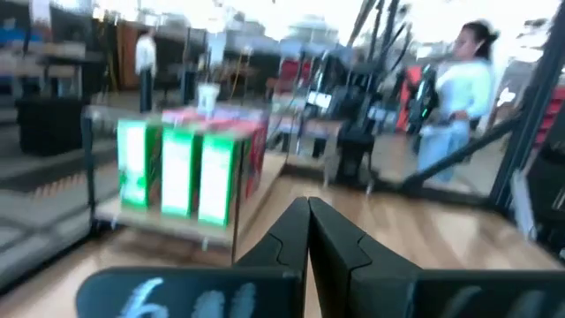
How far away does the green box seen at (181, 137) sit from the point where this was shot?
It's roughly 365 millimetres from the lens.
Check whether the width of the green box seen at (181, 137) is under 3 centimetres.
no
